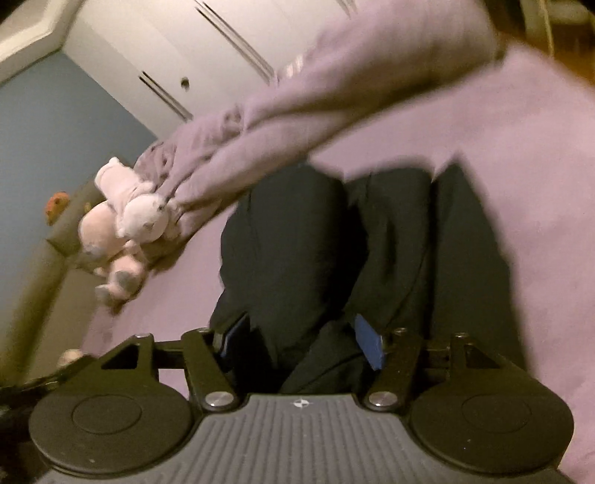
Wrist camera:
What depth would a depth sensor at the camera report for pixel (441,54)?
35.6 cm
What's the camera's distance to pixel (83,288)?
115.5 cm
I'd like the distance from the camera to pixel (233,198).
75.8 cm
whether pixel (151,228) is farther from the viewer than pixel (530,244)
Write 1 for yes and 0 for no.
1
What's the distance from my viewpoint to pixel (161,311)?
68.2 cm
Tell me the distance between the camera and pixel (176,118).
204.3 cm
Measure how far pixel (176,118) and pixel (161,311) are from each other.
204.8 cm
